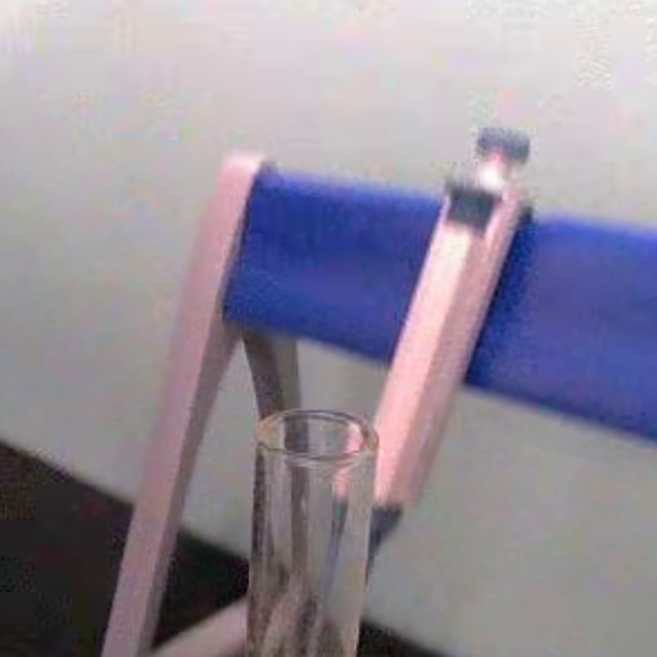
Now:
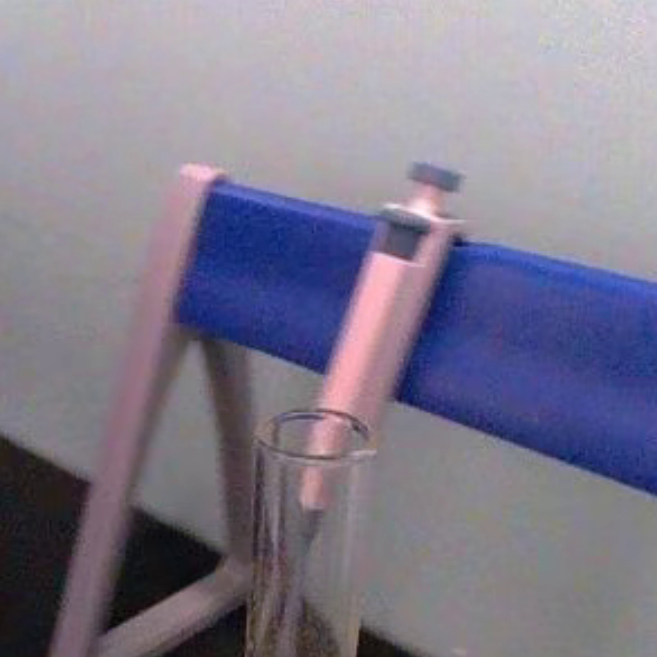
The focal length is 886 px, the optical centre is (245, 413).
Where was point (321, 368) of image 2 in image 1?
[387, 354]
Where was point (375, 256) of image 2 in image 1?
[440, 233]
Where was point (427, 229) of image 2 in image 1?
[495, 201]
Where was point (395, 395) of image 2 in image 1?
[467, 380]
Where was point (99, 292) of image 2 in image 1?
[137, 302]
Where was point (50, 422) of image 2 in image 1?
[88, 439]
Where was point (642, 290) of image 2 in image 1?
out of view
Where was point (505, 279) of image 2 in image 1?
[583, 250]
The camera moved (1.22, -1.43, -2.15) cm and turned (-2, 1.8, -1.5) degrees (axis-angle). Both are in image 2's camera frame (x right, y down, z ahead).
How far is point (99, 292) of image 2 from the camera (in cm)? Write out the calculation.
Same point in image 1: (137, 302)
Lens distortion: small
Without the rotation = (137, 302) rotated by (2, -1.8, 1.5) degrees = (111, 267)
Parallax in y = 267 - 292 = -25 px
Pixels from centre = 267 - 413 = -146 px
Depth = (focal length · move down - pixels from centre · move ahead) / parallax = (886 · (-1.43) - (-146) · (-2.15)) / (-25) = (-1266.98 - 313.9) / (-25) = -1580.88 / (-25) = 63.2 cm
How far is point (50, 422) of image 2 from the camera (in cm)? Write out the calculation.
Same point in image 1: (88, 439)
Lens distortion: small
Without the rotation = (88, 439) rotated by (2, -1.8, 1.5) degrees = (59, 404)
Parallax in y = 404 - 422 = -18 px
Pixels from centre = 404 - 413 = -9 px
Depth = (focal length · move down - pixels from centre · move ahead) / parallax = (886 · (-1.43) - (-9) · (-2.15)) / (-18) = (-1266.98 - 19.35) / (-18) = -1286.33 / (-18) = 71.5 cm
